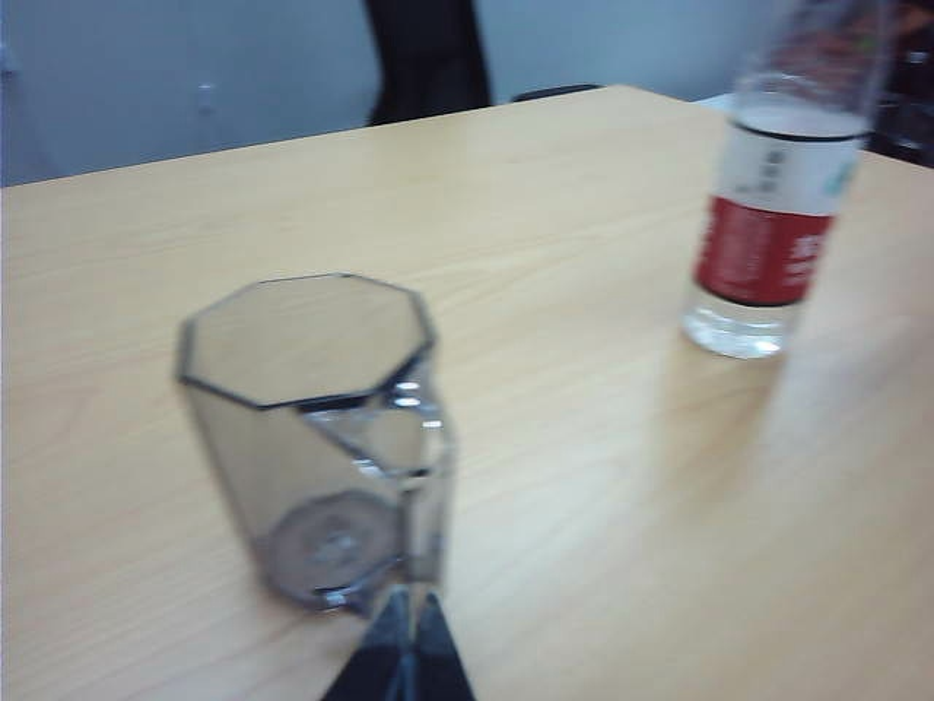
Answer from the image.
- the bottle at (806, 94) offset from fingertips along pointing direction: 26cm
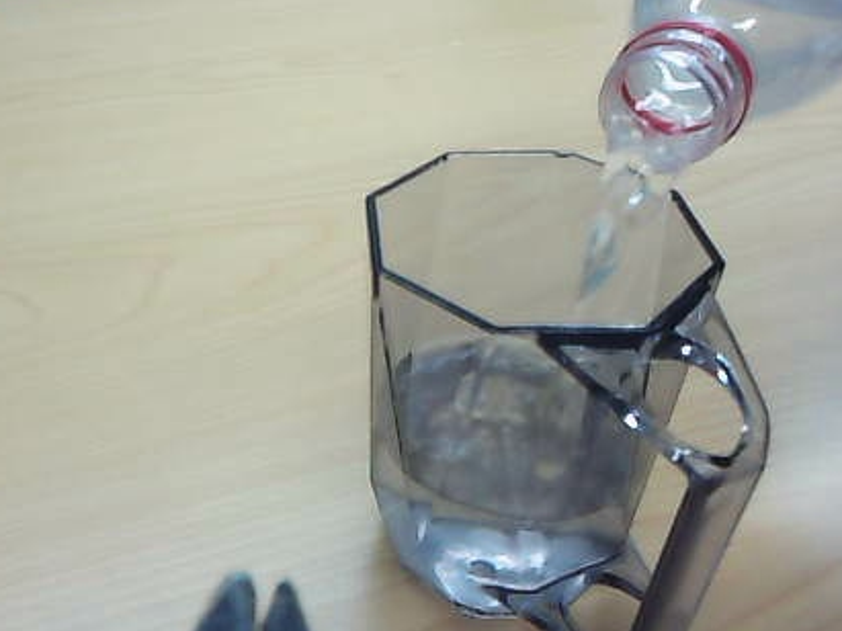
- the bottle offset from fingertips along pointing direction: 15cm
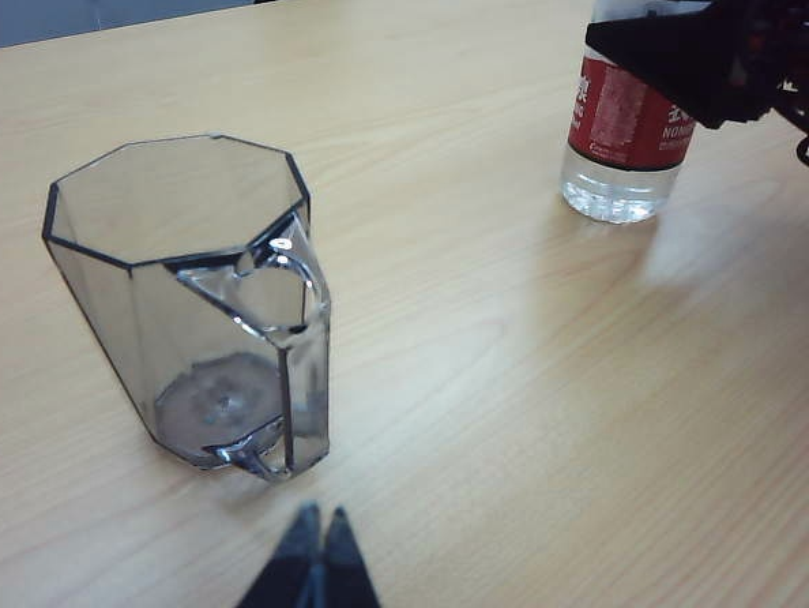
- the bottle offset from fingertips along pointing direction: 27cm
